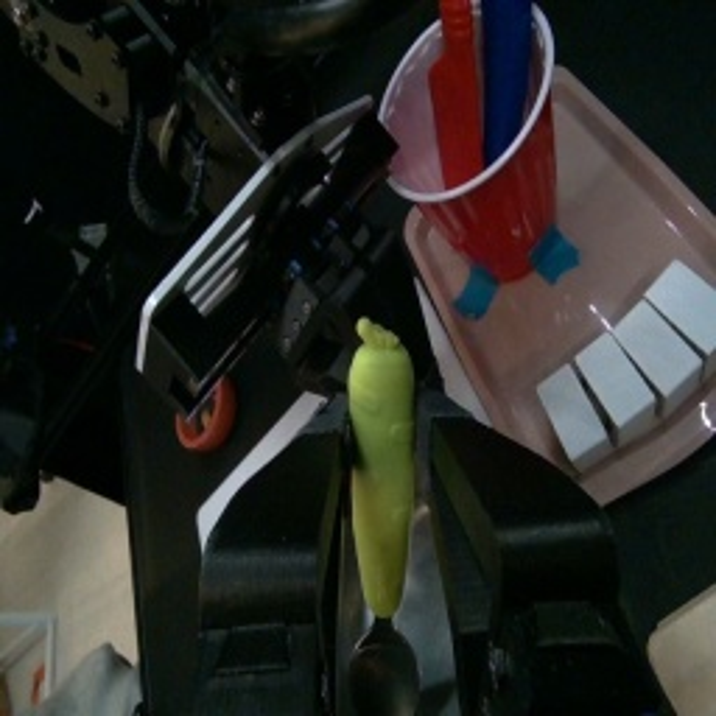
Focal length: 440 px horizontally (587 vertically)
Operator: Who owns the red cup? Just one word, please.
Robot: Unknown
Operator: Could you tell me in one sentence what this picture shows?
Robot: A black gripper holds a spoon with a green-yellow handle over a dark surface, near a pink tray carrying a red cup and four white blocks.
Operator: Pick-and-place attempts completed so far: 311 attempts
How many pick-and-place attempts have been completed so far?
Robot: So far, 311 attempts have been completed.
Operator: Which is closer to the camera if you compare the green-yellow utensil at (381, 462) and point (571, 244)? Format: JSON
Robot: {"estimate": "green-yellow utensil at (381, 462)"}
